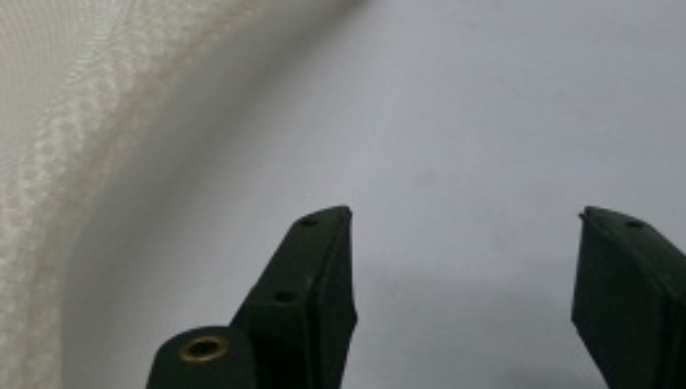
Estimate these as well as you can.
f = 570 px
From where the picture was taken, the point at (499, 246) is about 142 mm away.
The point at (556, 69) has a depth from the camera of 182 mm.
The distance from the point at (426, 79) to the point at (601, 108) is 58 mm.
From the viewpoint of this photo, the point at (309, 82) is 207 mm away.
Comparing the point at (426, 369) and the point at (139, 178), the more distant object is the point at (139, 178).
